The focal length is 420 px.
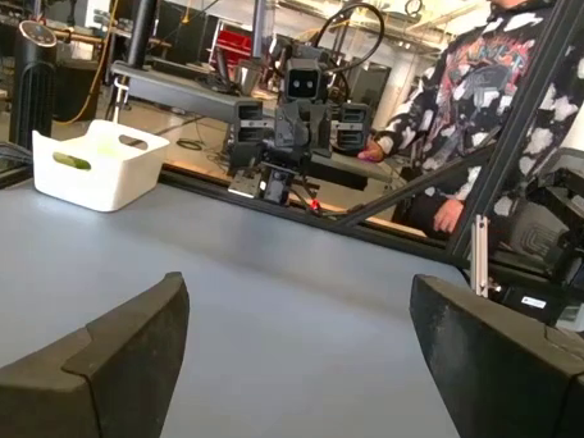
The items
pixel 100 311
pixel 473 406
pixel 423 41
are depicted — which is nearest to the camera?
pixel 473 406

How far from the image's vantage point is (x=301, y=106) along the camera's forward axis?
56.5 cm

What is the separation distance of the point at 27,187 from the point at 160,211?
0.604 ft

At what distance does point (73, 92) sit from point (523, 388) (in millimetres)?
4171

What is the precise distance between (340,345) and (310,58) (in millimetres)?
391

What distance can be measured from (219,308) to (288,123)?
0.273 metres

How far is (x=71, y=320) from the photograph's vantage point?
0.343 m

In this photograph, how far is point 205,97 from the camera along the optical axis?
3.367ft

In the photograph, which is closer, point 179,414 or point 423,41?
point 179,414

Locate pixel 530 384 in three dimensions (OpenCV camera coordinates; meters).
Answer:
(0.038, 0.026, 0.068)

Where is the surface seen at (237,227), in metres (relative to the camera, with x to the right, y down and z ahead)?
(-0.084, 0.013, 0.635)

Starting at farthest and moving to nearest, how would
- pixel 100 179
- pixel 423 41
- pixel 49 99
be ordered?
pixel 423 41 > pixel 49 99 > pixel 100 179

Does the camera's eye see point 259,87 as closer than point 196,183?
No

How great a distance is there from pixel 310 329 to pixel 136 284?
0.615ft

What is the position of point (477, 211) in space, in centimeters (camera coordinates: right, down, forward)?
(32.7, -1.2, 75.6)

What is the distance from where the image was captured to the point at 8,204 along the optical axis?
19.43 inches

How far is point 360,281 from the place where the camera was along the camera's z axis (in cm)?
58.3

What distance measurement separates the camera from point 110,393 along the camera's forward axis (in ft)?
0.203

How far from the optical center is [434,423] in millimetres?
366

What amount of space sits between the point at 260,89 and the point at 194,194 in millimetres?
592

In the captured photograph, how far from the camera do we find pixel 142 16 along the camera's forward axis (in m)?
1.011

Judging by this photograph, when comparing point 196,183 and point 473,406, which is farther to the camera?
point 196,183

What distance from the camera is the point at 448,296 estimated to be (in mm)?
92
